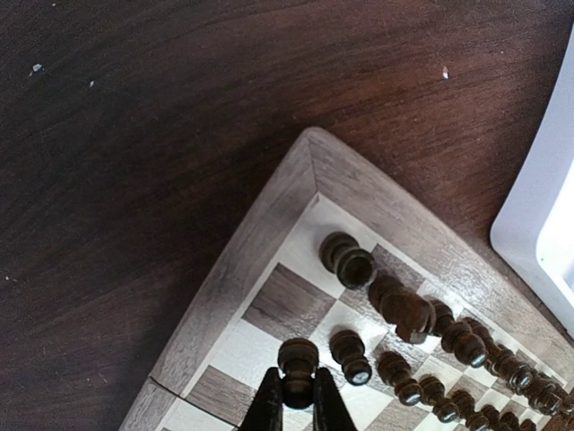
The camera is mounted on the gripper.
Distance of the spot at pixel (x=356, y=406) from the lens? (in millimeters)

It's about 135 millimeters away.

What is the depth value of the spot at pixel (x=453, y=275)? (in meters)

Approximately 0.13 meters.

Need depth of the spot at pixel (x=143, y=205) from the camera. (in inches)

It's roughly 6 inches from the lens.

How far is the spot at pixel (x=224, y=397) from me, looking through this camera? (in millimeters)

Approximately 130 millimeters.

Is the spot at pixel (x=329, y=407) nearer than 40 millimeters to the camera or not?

no

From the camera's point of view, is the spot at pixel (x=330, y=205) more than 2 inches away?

yes

